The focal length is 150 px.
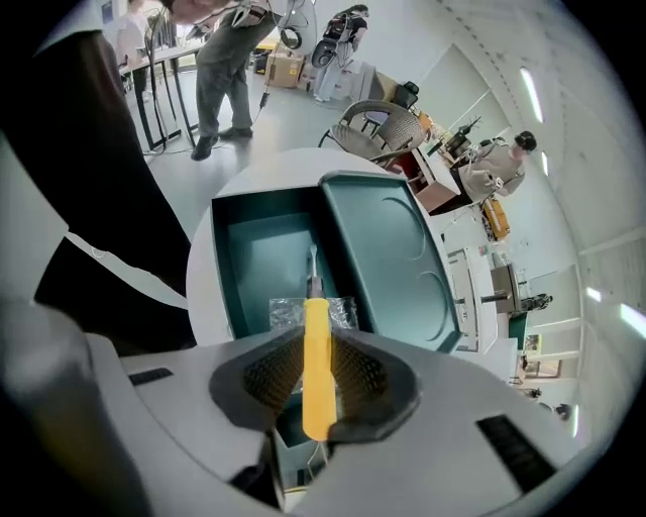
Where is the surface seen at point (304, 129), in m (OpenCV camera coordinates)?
(-0.188, -1.436, 1.467)

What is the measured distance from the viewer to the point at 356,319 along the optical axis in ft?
0.47

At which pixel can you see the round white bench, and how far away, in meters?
[200,276], 0.142 meters

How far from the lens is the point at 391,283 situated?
0.14 meters

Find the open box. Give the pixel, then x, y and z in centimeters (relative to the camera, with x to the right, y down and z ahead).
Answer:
[253,266], at (-7.6, 1.4, 16.5)

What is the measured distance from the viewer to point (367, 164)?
302mm

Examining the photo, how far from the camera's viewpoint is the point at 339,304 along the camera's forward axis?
0.16 metres

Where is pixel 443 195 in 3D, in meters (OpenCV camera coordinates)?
(1.102, -0.526, 1.097)

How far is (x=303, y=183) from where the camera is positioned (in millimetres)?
224

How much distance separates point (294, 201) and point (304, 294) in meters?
0.11

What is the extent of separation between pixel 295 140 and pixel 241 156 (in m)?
0.59

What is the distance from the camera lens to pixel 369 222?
154 millimetres

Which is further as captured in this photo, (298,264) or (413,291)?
(298,264)

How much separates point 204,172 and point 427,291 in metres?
1.48

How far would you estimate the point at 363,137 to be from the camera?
2.896 feet

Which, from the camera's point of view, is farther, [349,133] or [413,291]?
[349,133]

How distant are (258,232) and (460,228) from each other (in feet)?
12.14

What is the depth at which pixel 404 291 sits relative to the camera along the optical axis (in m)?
0.14

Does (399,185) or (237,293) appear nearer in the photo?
(237,293)

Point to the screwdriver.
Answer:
[318,395]
